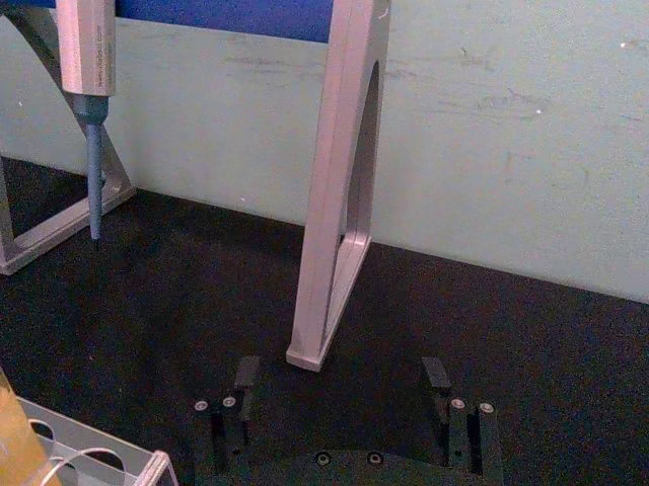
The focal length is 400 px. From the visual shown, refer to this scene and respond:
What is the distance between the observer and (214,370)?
27.9 cm

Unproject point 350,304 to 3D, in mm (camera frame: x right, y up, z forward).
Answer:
(24, -52, 342)

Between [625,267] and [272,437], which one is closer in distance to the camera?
[272,437]

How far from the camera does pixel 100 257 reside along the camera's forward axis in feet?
1.209

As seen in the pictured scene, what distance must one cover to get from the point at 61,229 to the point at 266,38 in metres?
0.263

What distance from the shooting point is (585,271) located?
376 millimetres

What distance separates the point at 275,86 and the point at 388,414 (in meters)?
0.292

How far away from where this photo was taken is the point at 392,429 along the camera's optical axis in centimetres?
25.3

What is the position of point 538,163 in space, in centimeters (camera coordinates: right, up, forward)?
(18.4, 6.8, 33.7)

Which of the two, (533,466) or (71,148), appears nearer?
(533,466)

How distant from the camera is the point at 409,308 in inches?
13.45

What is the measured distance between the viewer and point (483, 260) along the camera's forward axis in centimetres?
40.0

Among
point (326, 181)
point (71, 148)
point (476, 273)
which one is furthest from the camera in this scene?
point (71, 148)

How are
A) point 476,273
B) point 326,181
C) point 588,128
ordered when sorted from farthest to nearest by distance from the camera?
point 476,273
point 588,128
point 326,181

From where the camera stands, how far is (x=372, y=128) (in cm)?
29.8

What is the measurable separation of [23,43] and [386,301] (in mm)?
463

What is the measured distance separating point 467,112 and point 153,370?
315mm

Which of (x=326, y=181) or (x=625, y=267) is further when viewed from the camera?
(x=625, y=267)

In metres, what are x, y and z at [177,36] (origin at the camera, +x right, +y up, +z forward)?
(-0.134, 0.192, 0.368)

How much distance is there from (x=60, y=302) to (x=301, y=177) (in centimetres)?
24.1

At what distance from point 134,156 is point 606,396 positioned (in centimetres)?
50.1

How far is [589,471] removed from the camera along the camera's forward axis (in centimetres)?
23.7

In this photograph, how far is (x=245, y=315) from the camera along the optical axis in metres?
0.323
